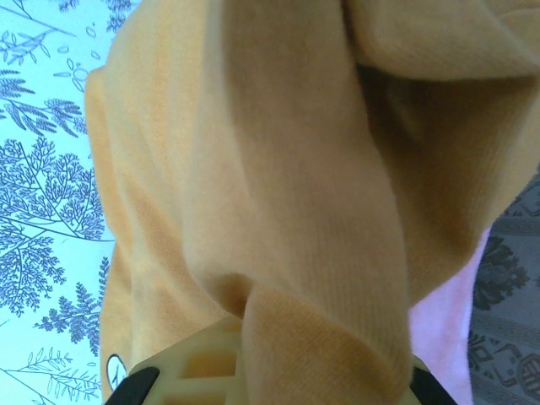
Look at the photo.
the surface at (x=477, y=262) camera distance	0.25 metres
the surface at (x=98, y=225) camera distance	0.21 metres
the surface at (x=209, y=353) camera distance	0.07 metres
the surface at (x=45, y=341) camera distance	0.20 metres
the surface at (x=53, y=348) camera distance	0.20 metres
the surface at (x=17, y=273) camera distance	0.19 metres
